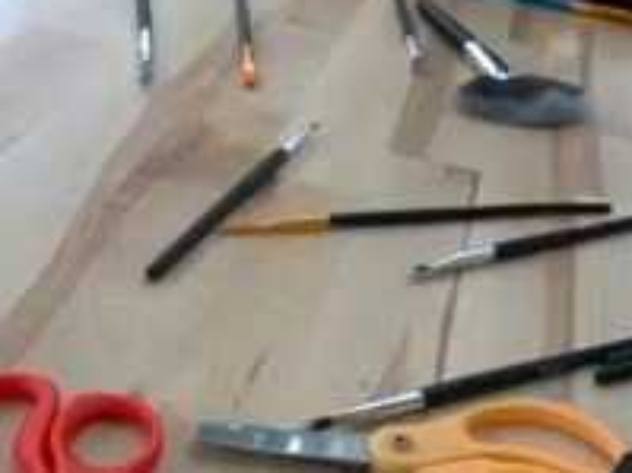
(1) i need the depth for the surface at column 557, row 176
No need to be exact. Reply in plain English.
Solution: It's roughly 0.47 metres from the lens.
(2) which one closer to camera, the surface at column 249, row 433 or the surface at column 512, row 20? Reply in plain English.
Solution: The closer one is the surface at column 249, row 433.
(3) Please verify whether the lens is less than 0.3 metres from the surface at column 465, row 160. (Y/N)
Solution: N
